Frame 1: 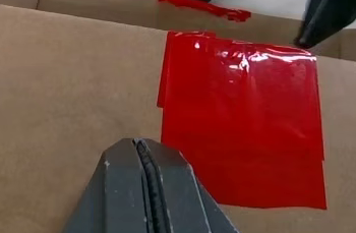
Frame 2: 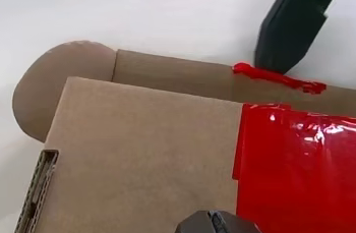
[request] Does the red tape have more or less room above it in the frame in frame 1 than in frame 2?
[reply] less
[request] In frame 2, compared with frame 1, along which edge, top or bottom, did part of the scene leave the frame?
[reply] bottom
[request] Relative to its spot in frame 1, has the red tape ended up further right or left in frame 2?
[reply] right
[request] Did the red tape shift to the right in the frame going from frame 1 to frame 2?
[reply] yes
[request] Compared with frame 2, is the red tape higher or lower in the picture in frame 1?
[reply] higher
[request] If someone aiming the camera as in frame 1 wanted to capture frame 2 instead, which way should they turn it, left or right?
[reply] left
